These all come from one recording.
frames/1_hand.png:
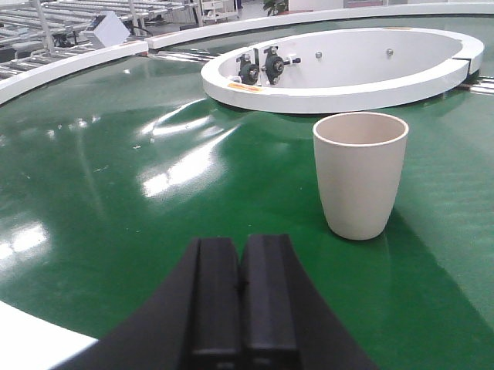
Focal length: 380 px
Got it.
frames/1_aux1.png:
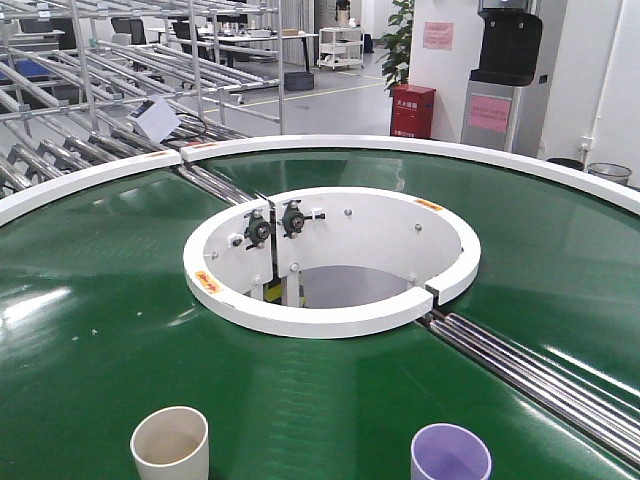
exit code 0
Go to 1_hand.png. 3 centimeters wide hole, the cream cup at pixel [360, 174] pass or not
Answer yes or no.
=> No.
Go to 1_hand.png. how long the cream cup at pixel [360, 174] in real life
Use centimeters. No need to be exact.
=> Around 12 centimeters.
